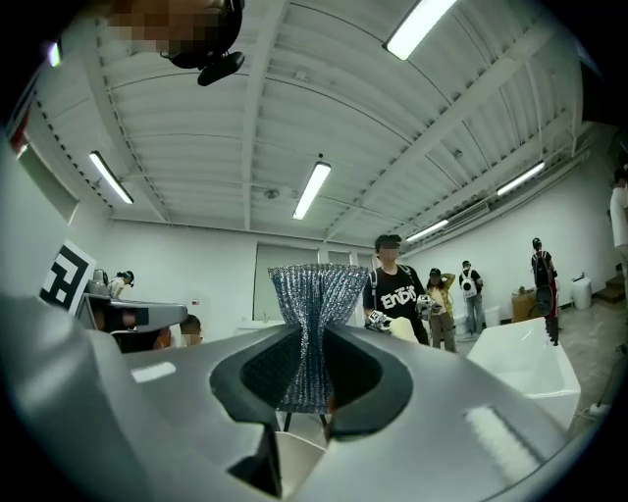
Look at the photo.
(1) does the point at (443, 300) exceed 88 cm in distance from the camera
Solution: yes
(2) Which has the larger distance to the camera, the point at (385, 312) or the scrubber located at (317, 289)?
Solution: The point at (385, 312) lies farther out.
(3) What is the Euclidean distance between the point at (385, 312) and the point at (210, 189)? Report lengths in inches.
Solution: Straight line: 112.2 in.
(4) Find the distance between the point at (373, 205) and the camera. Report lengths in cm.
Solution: It's roughly 269.9 cm from the lens.
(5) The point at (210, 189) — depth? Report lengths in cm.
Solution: I'd estimate 203.3 cm.
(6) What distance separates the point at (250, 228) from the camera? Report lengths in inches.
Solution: Estimated at 118.3 in.
